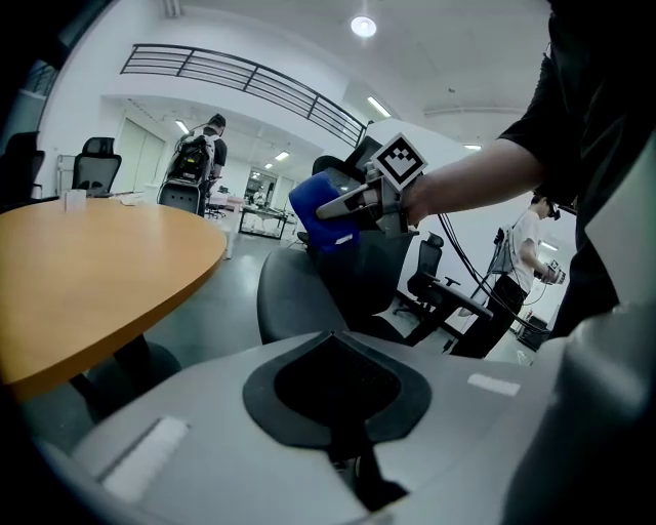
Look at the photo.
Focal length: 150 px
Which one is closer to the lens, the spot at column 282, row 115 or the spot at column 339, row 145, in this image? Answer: spot at column 282, row 115
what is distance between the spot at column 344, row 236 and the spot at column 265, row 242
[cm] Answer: 311
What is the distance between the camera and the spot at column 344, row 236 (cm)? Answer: 27
